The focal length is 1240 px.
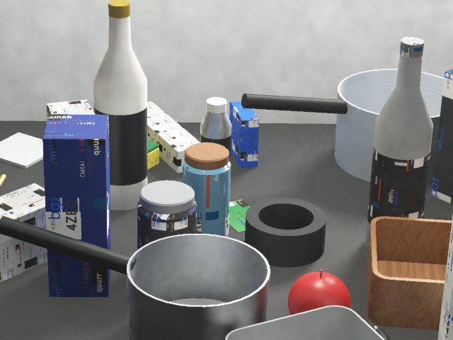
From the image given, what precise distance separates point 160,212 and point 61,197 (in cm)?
13.2

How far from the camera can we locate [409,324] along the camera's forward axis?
5.038ft

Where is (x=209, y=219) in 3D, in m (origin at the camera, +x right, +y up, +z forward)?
(-0.023, -0.067, 1.680)

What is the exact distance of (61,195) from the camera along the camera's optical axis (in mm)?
1517

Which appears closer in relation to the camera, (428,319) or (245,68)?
(428,319)

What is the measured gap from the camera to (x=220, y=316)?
1.403 metres

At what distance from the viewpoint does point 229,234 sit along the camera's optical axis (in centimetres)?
174.0

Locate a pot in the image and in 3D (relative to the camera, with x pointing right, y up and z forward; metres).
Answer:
[175,280], at (-0.065, -0.140, 1.562)

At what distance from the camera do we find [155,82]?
2.297 meters

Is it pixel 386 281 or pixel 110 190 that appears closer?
pixel 386 281

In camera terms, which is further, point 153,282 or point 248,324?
point 153,282

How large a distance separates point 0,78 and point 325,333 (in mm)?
1034

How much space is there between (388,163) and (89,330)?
448 millimetres

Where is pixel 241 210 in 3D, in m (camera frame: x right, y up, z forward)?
(0.022, -0.059, 1.804)

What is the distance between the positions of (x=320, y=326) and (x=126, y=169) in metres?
0.437

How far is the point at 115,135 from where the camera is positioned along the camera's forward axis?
5.725ft

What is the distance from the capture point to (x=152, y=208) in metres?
1.578

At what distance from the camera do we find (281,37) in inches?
89.25
